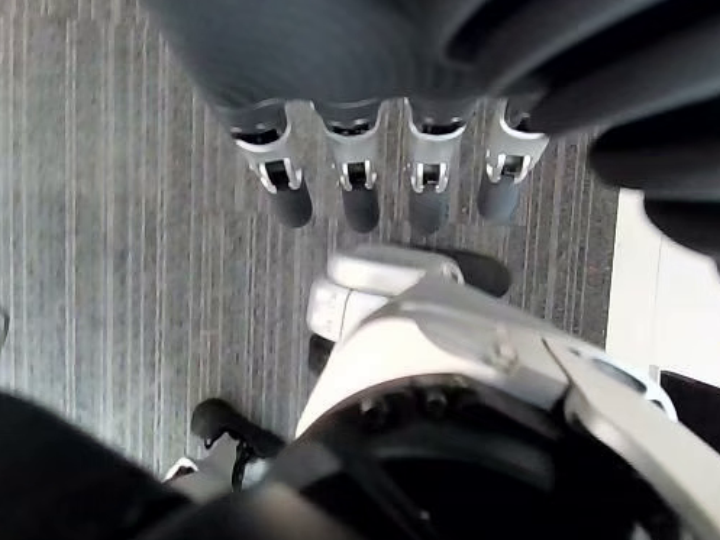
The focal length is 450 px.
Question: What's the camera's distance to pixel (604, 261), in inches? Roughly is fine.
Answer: ~25 inches.

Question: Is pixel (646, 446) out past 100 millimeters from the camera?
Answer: No.

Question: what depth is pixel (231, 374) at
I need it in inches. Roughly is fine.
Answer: ~25 inches.

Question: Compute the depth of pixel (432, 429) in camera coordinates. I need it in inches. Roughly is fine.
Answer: ~4 inches.

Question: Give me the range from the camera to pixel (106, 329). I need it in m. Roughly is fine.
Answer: ~0.63 meters.

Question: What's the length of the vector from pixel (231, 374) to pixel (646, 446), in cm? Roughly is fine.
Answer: ~63 centimeters.

